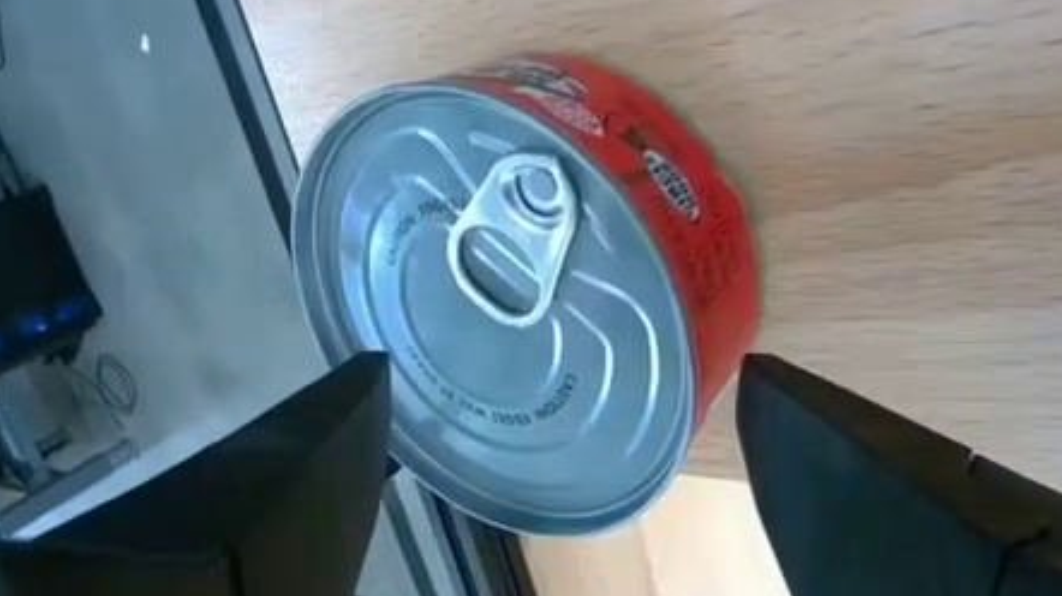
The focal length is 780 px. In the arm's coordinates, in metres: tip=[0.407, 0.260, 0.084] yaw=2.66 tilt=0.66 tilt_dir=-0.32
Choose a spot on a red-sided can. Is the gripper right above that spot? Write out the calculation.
Red-sided can: pixel (520, 323)
Going straight down, the gripper lands at: (623, 340)
Gap right in the picture ≈ -0.019 m
Gap up in the picture ≈ -0.003 m
Picture right, in the arm's axes = (cos(yaw), sin(yaw)) = (cos(2.66), sin(2.66)) = (-0.886, 0.463)
Picture up, in the arm's axes = (-sin(yaw), cos(yaw)) = (-0.463, -0.886)
Move = gap right × picture right + gap up × picture up = -0.019 × (-0.886, 0.463) + (-0.003) × (-0.463, -0.886) = (0.018, -0.006) m
Goal = tip + move = (0.407, 0.260) + (0.018, -0.006) = (0.425, 0.254) m
Length of the move = √(0.018² + (-0.006)²) = 0.019 m
Lined up (within 0.02 m)? 0.019 < 0.02, so yes
